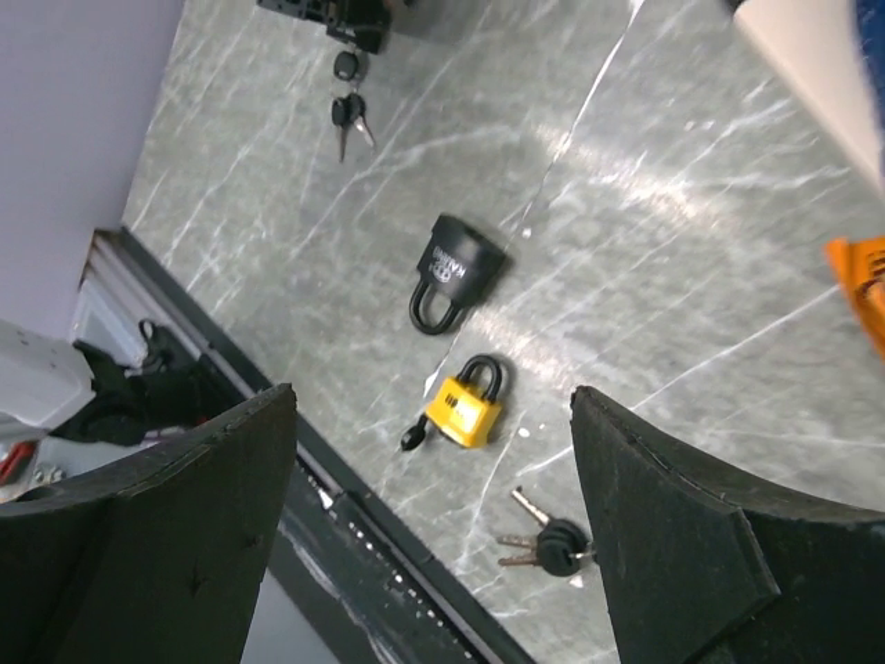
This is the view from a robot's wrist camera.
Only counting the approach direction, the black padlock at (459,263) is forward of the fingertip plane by 8 inches.
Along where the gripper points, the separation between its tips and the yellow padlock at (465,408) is 5 inches.
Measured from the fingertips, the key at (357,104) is 15 inches away.
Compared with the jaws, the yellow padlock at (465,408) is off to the right.
